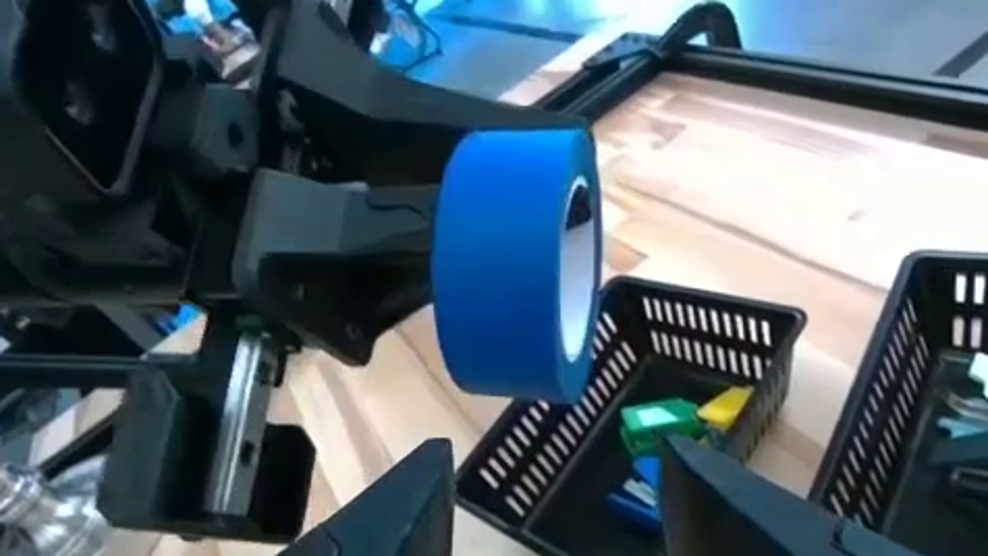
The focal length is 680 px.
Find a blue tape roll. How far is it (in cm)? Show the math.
Pixel: (515, 260)
Edge pixels: (516, 129), (516, 397)
Size in pixels = 397 - 129 = 268 px
Real size ~ 5.6 cm
Depth = focal length * real size / size in pixels = 680 * 5.6 / 268 = 14.2 cm
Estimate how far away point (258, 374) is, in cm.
16.7
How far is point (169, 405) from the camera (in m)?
0.142
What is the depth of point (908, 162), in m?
0.416
